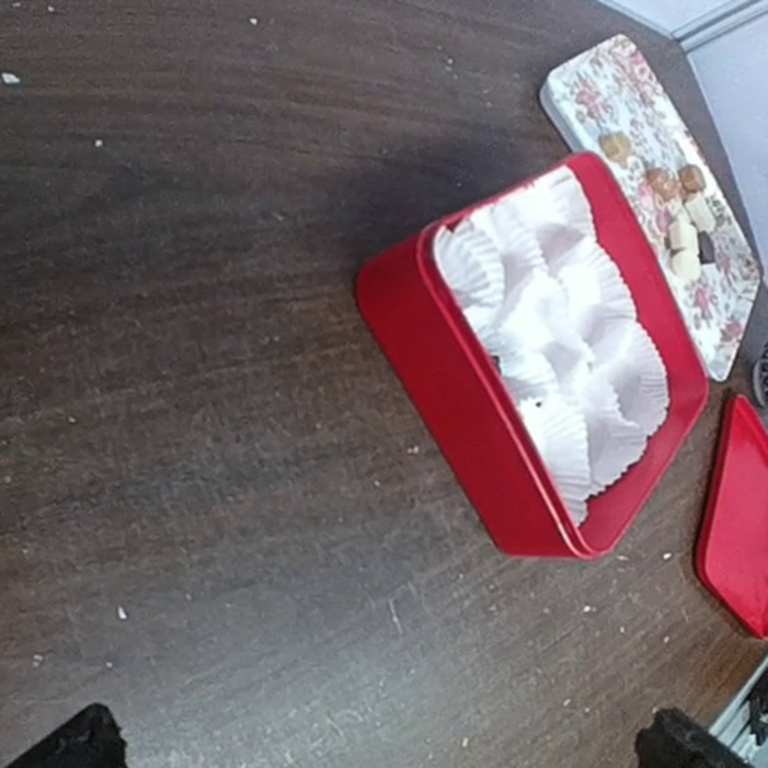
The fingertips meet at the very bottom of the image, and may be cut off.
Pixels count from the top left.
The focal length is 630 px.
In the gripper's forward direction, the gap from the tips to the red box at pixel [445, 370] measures 0.208 metres.
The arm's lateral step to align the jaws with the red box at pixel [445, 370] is 0.028 metres to the right.
